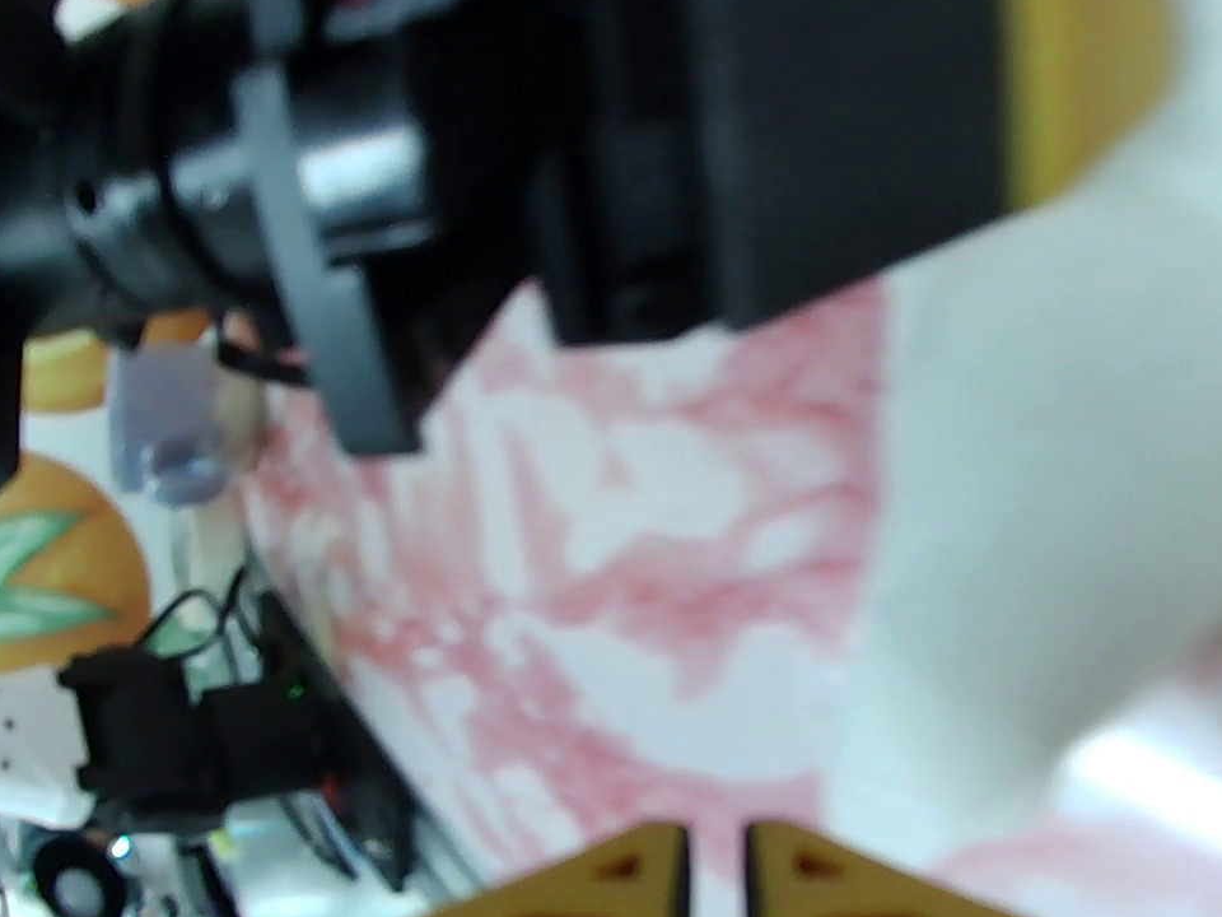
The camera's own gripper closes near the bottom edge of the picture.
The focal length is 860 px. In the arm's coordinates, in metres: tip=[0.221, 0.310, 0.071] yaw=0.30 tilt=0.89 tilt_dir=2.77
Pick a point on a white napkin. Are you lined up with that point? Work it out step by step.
White napkin: pixel (1144, 380)
Going straight down, the gripper lands at: (1005, 722)
Offset right in the picture ≈ 0.027 m
Offset up in the picture ≈ 0.060 m
Picture right, in the arm's axes = (cos(yaw), sin(yaw)) = (cos(0.30), sin(0.30)) = (0.955, 0.296)
Picture up, in the arm's axes = (-sin(yaw), cos(yaw)) = (-0.296, 0.955)
Move = offset right · picture right + offset up · picture up = 0.027 · (0.955, 0.296) + 0.060 · (-0.296, 0.955) = (0.008, 0.065) m
Target = tip + move = (0.221, 0.310) + (0.008, 0.065) = (0.229, 0.375) m
Length of the move = √(0.008² + 0.065²) = 0.065 m
Lined up (within 0.02 m)? 0.065 ≥ 0.02, so no
